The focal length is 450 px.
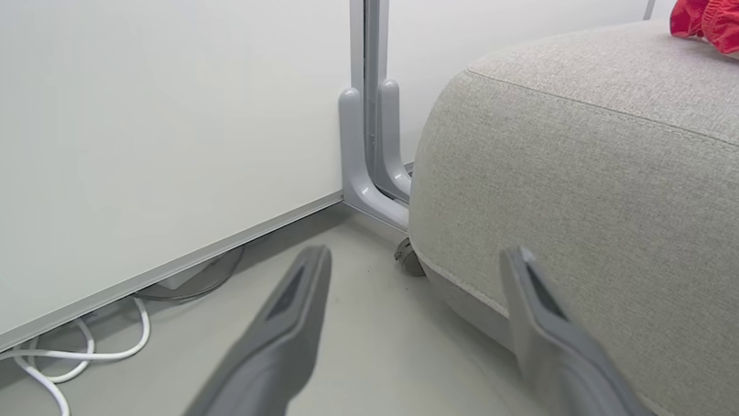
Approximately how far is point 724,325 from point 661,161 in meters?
0.118

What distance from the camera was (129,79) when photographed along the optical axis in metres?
0.470

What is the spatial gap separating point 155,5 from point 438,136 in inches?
11.84

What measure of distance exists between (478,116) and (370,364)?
31.2 centimetres

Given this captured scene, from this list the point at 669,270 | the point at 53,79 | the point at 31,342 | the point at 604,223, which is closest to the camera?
the point at 669,270

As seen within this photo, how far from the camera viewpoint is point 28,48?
41.0 centimetres

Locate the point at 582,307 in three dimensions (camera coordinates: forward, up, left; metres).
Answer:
(0.348, -0.083, -0.178)

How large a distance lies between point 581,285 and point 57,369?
1.870 feet

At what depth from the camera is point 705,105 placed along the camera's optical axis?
28.3 centimetres

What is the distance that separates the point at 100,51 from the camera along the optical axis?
44.5 cm

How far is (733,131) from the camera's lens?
0.858 ft

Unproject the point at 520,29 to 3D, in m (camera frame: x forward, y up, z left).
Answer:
(0.866, 0.355, -0.301)

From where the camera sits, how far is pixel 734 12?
0.315m

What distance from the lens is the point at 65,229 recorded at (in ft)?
1.585

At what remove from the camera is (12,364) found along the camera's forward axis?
541mm

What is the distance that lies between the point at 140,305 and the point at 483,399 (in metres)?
0.449

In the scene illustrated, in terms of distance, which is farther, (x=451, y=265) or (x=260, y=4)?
(x=260, y=4)

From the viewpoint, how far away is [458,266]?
459 mm

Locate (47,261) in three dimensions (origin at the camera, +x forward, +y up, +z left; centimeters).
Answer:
(48.3, -5.5, 32.3)

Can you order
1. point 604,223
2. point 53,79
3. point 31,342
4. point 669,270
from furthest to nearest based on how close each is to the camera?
point 31,342
point 53,79
point 604,223
point 669,270

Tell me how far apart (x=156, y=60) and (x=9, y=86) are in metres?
0.123

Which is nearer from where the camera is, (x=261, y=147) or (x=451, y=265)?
(x=451, y=265)

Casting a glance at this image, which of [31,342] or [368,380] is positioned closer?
[368,380]
